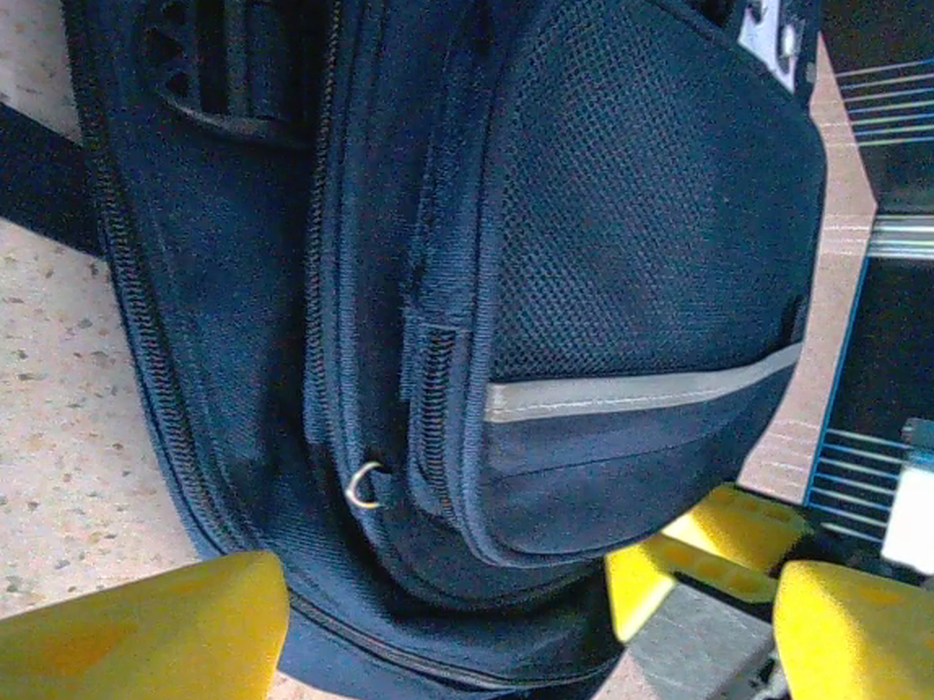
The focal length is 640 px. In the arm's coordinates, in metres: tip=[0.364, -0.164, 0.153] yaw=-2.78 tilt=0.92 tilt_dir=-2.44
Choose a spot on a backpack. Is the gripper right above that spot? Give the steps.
Backpack: pixel (458, 241)
Where the gripper would land: (228, 452)
Gap right in the picture ≈ 0.034 m
Gap up in the picture ≈ 0.050 m
Picture right, in the arm's axes = (cos(yaw), sin(yaw)) = (cos(-2.78), sin(-2.78)) = (-0.935, -0.354)
Picture up, in the arm's axes = (-sin(yaw), cos(yaw)) = (0.354, -0.935)
Move = gap right × picture right + gap up × picture up = 0.034 × (-0.935, -0.354) + 0.050 × (0.354, -0.935) = (-0.014, -0.059) m
Target = tip + move = (0.364, -0.164) + (-0.014, -0.059) = (0.350, -0.223) m
Length of the move = √((-0.014)² + (-0.059)²) = 0.061 m
Lined up (within 0.02 m)? 0.061 ≥ 0.02, so no
